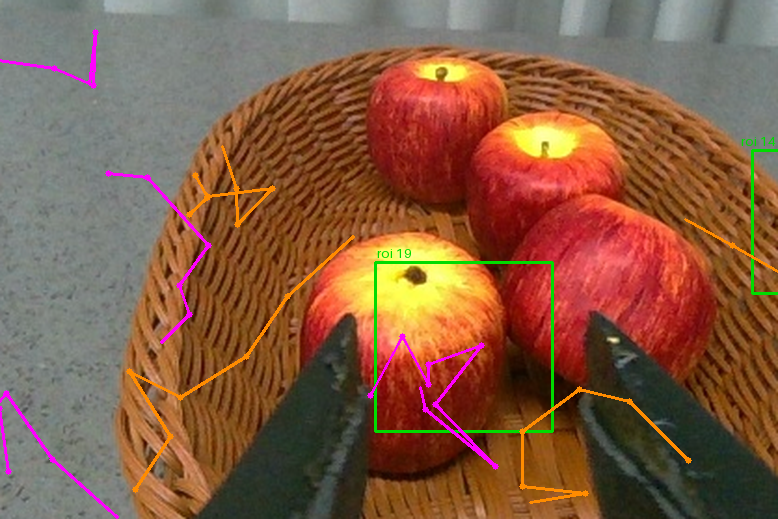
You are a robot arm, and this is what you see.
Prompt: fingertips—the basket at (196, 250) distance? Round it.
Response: 17 centimetres

